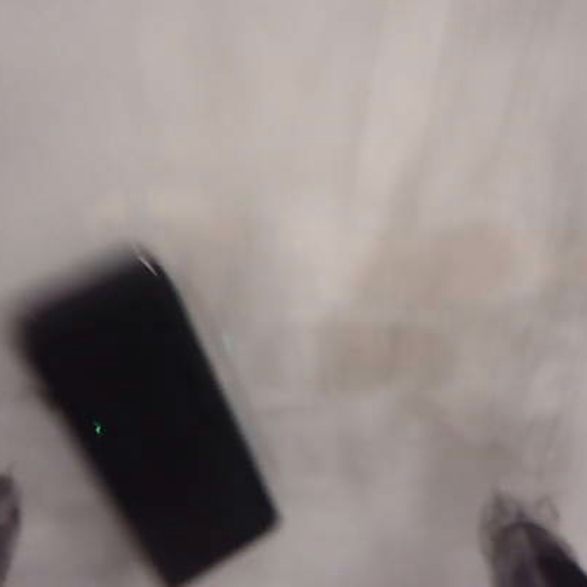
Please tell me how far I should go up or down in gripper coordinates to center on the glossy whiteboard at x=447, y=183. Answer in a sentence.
The up/down move of the end effector in its own frame that lines it up with the glossy whiteboard at x=447, y=183 is 35 millimeters down.
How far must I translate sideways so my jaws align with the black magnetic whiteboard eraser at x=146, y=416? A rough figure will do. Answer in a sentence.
Seen from the wrist camera, the black magnetic whiteboard eraser at x=146, y=416 is offset from the fingertips by 57 millimeters to the left.
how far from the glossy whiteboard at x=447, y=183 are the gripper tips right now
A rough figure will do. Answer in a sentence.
The glossy whiteboard at x=447, y=183 sits 208 millimeters from the gripper's fingertips.
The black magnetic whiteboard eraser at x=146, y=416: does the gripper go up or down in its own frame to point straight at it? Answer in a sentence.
In gripper coordinates, the vertical direction toward the black magnetic whiteboard eraser at x=146, y=416 is down.
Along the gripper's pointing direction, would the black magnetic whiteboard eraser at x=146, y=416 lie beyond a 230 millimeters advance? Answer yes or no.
no
